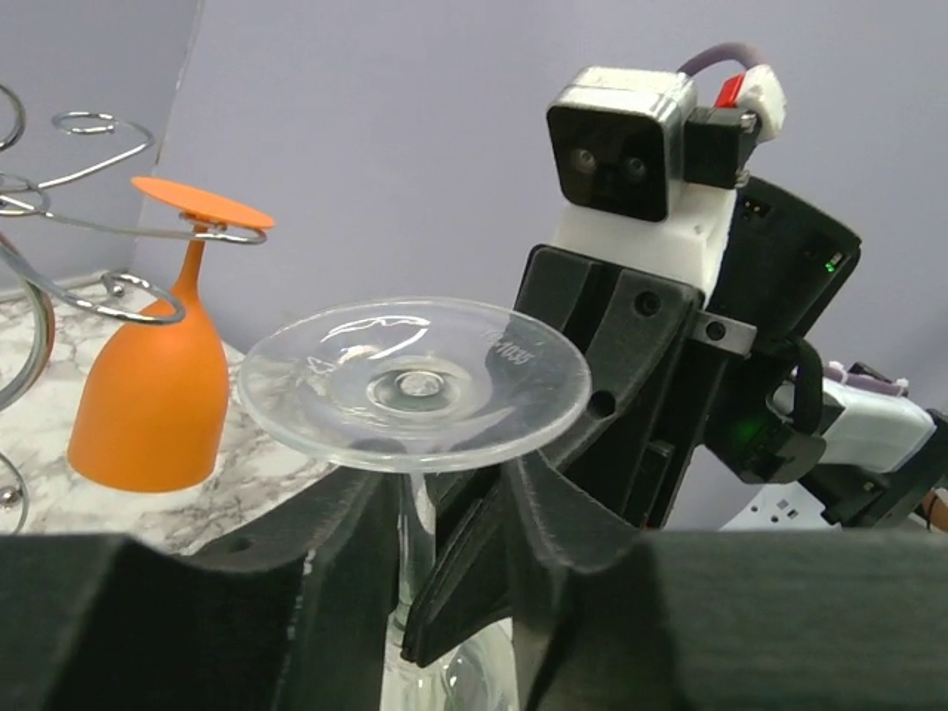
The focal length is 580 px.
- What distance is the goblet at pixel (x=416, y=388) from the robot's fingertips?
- Approximately 3.7 cm.
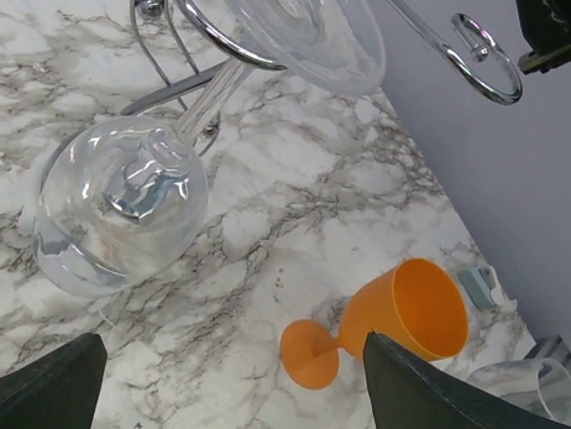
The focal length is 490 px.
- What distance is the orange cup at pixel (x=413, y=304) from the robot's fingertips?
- Approximately 31.6 cm.
